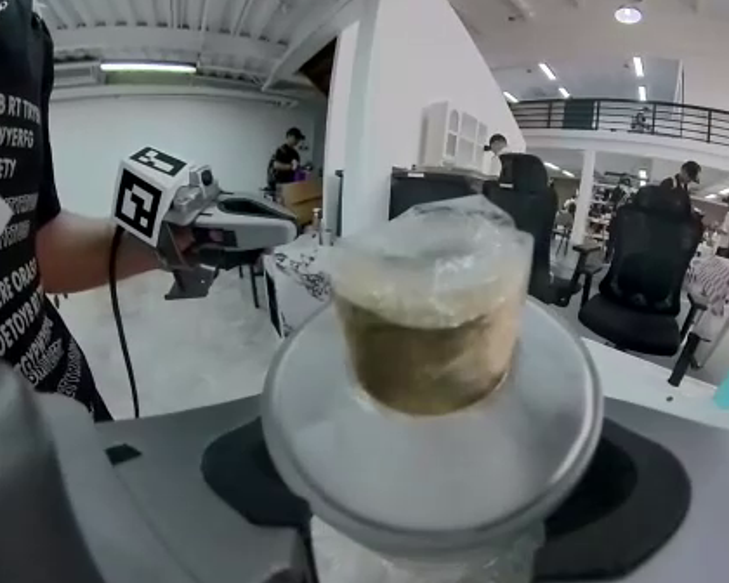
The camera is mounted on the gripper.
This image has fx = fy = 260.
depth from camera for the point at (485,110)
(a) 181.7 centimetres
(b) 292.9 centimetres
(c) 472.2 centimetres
(b)

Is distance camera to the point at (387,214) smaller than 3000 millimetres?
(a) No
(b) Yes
(b)

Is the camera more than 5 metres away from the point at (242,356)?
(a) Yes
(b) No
(b)

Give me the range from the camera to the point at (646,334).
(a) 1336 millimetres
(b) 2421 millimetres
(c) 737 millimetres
(c)

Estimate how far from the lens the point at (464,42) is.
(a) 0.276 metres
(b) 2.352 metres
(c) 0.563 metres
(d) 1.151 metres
(b)

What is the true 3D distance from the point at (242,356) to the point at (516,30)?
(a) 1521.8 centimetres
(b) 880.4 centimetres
(b)

